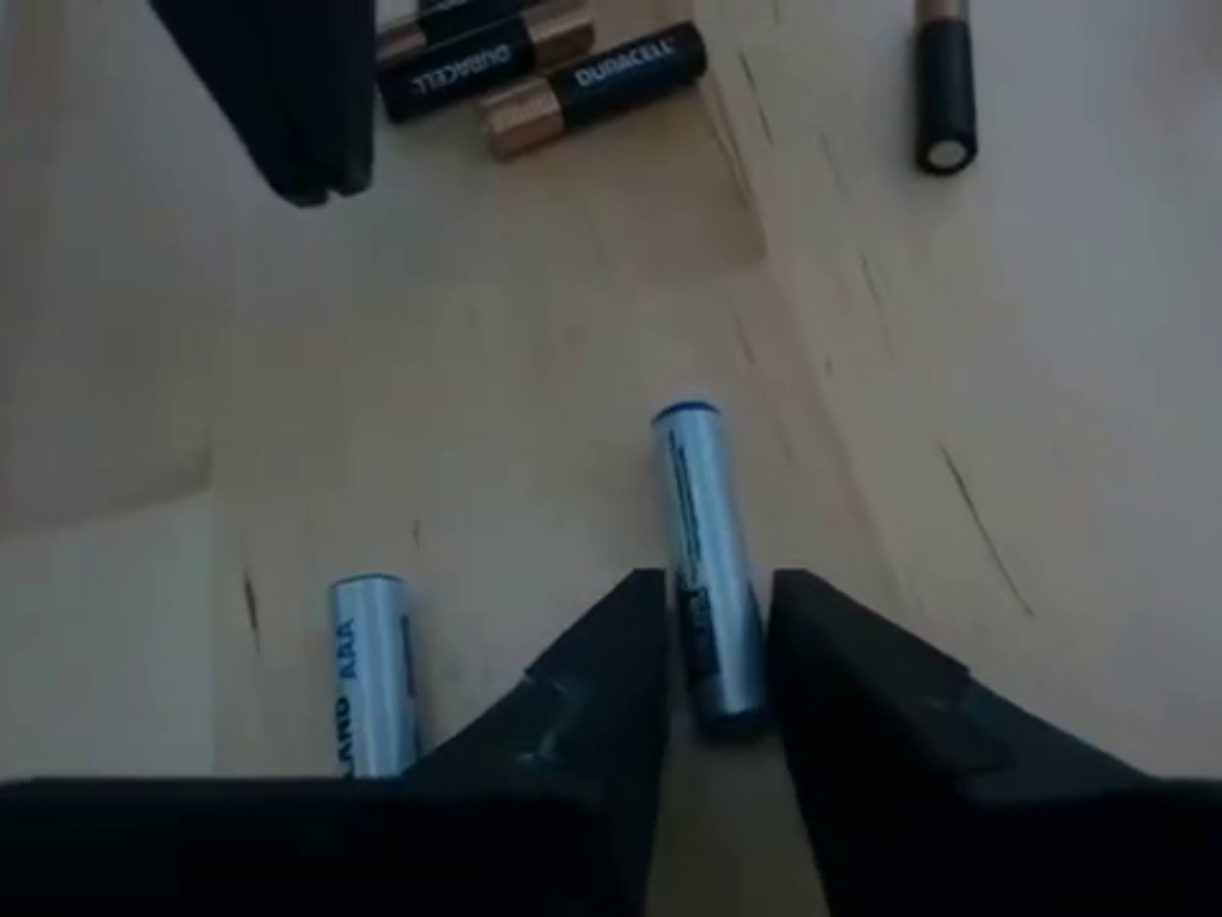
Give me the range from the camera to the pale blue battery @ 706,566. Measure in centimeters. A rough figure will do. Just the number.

10

